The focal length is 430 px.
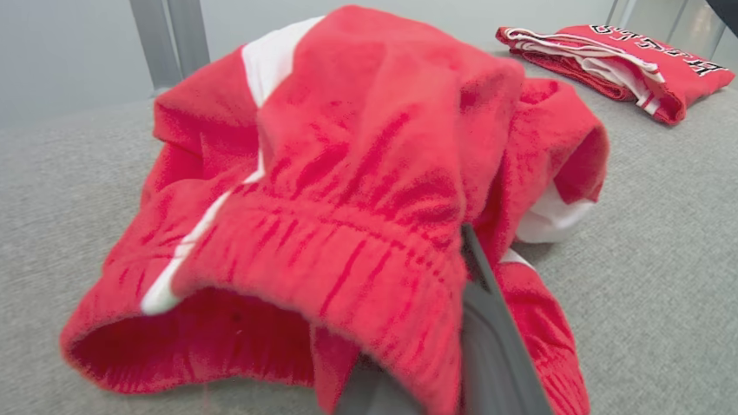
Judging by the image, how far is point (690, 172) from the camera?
0.262 m

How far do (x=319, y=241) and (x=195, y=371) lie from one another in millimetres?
88

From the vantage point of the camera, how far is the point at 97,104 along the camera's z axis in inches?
21.91

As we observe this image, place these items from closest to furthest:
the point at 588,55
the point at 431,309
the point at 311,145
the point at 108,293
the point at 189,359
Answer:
the point at 431,309 → the point at 311,145 → the point at 108,293 → the point at 189,359 → the point at 588,55

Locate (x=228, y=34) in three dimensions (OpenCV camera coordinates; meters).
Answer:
(-0.185, -0.232, 0.587)

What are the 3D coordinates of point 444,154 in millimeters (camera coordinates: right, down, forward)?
(14, -10, 77)

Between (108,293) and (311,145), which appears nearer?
(311,145)

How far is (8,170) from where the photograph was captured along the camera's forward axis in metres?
0.233

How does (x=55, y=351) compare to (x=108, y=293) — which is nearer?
(x=108, y=293)

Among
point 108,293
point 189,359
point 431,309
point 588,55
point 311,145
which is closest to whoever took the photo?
point 431,309

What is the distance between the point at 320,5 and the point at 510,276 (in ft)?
1.932

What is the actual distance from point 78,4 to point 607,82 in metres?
0.554

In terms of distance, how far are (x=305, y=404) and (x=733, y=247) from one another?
23.7 cm

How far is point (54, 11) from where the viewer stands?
0.482 m

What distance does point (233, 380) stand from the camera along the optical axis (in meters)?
0.146

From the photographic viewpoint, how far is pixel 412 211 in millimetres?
76

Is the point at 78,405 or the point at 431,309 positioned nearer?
the point at 431,309

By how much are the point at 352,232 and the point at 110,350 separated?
0.102m

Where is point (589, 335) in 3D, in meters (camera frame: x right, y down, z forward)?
(0.089, 0.052, 0.162)

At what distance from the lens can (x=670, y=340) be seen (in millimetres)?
163

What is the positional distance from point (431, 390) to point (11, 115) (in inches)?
24.76

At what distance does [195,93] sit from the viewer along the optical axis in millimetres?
158

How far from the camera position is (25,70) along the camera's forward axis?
50.0 cm
